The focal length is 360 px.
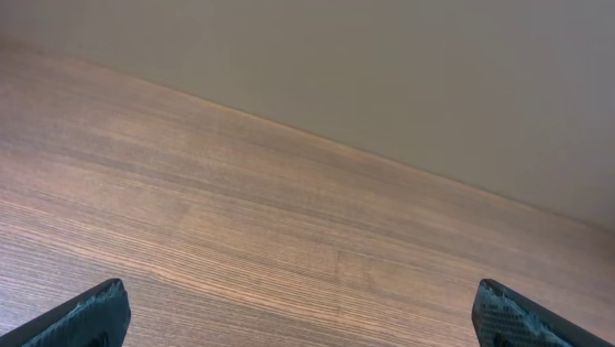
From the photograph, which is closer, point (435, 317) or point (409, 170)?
point (435, 317)

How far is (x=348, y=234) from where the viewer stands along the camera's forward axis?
41.7cm

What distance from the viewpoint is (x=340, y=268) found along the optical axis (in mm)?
364

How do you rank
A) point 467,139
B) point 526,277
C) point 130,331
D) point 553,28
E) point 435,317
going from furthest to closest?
point 467,139 > point 553,28 > point 526,277 > point 435,317 > point 130,331

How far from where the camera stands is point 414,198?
0.545 metres

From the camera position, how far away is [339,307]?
322mm

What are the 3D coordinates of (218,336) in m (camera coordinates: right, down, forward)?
(-0.065, 0.119, 0.261)

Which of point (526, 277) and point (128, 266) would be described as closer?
point (128, 266)

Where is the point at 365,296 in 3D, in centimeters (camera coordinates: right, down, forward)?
(5.6, 11.8, 34.2)

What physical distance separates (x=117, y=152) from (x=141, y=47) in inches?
9.03

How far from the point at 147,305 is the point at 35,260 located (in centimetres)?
9.0

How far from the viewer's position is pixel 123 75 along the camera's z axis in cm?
56.7

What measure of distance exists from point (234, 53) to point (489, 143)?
17.57 inches

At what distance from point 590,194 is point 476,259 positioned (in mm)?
367

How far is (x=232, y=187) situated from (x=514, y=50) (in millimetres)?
447

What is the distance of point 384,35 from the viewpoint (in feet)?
1.697

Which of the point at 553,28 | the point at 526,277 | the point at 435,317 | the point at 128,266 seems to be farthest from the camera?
the point at 553,28

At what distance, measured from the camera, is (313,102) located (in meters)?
0.586

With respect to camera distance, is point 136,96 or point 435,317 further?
point 136,96

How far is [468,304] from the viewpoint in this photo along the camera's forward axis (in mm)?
383

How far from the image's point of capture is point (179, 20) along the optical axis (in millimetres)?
520

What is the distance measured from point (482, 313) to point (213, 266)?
259 mm

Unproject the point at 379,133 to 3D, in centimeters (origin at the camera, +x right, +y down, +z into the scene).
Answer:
(12.2, -6.8, 61.1)
